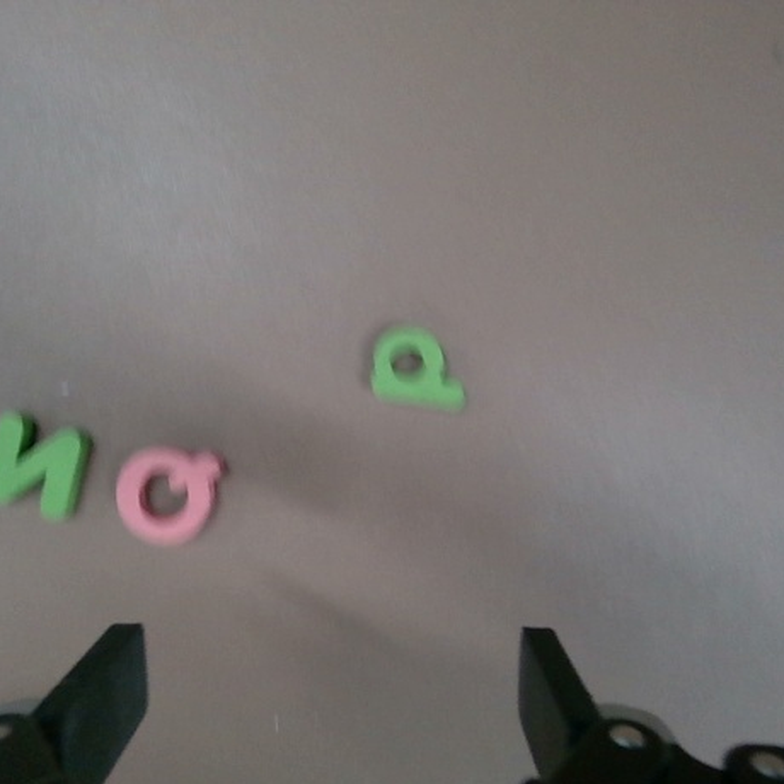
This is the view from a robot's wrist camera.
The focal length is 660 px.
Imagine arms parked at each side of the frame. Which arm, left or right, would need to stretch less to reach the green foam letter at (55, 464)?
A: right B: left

B

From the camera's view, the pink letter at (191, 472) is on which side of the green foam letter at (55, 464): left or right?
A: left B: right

B

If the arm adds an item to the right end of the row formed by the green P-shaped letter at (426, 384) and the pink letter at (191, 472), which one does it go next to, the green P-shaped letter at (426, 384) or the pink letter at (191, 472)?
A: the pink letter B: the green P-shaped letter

B

